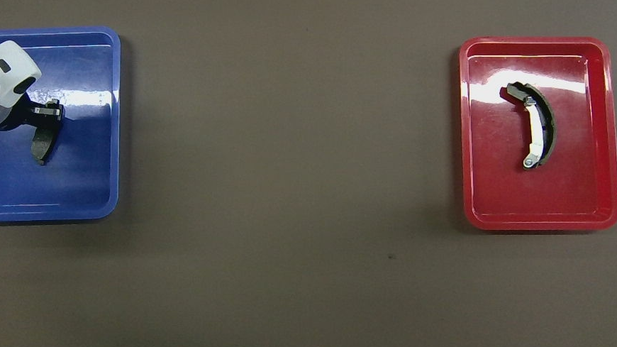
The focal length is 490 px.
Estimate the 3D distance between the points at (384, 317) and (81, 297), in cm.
51.0
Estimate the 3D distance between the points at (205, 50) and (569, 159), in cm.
67.2
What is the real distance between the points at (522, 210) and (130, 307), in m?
0.689
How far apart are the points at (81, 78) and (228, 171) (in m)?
0.315
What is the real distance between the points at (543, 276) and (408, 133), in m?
0.335
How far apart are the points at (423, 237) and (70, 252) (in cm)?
60.7
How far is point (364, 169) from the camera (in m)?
0.849
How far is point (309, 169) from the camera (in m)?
0.848
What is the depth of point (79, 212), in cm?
81.4
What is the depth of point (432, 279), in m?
0.832
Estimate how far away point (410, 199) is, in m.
0.846
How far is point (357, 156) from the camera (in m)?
0.855
